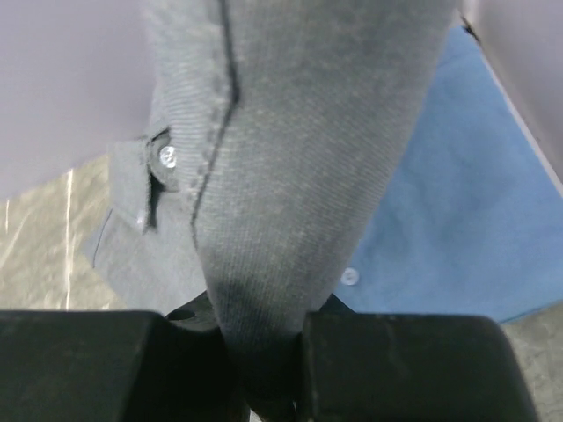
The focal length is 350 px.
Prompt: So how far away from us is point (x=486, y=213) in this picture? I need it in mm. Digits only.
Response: 216

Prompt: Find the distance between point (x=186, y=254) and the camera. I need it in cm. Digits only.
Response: 24.3

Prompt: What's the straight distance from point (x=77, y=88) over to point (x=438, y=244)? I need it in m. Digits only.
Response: 0.259

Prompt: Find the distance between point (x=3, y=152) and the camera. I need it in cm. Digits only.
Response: 26.0

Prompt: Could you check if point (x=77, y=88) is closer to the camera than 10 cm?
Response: No.

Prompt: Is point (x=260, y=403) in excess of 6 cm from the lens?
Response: Yes.

